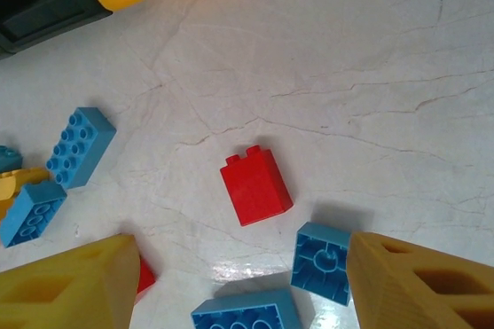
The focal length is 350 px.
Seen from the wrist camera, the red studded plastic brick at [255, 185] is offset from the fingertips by 10 mm right.
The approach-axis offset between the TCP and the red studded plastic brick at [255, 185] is 103 mm.
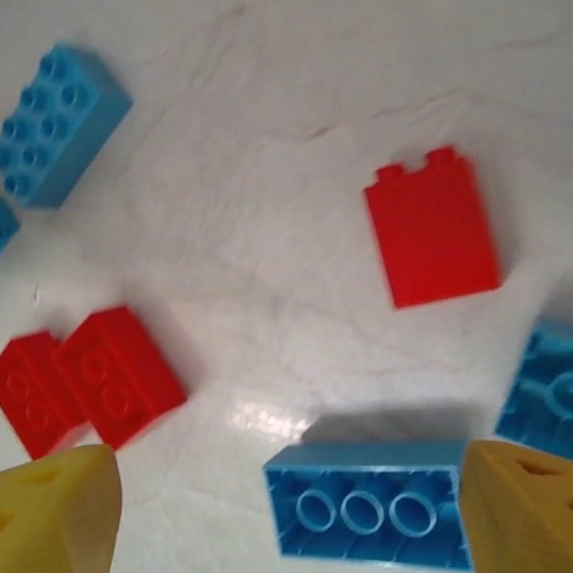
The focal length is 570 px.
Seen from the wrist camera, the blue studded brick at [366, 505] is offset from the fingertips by 25 mm right.
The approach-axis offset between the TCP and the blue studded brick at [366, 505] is 58 mm.
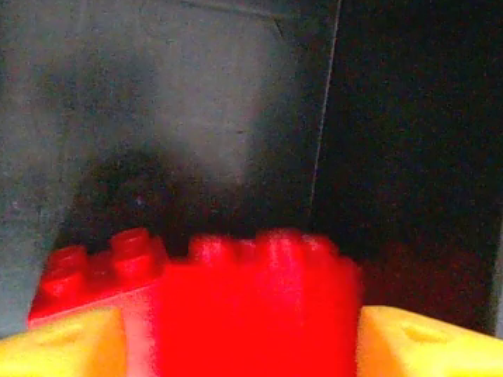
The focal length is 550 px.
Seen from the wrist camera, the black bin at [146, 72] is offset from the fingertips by 24 mm left.
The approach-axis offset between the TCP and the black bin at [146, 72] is 69 mm.
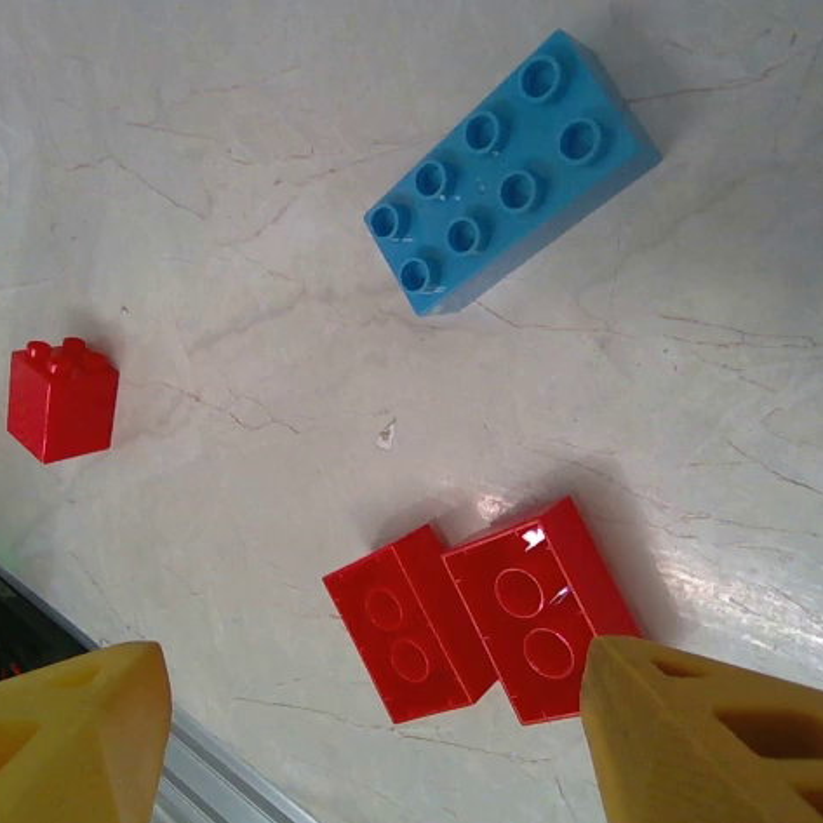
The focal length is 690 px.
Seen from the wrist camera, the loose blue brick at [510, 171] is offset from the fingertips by 30 mm right.
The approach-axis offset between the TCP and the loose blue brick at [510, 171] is 89 mm.
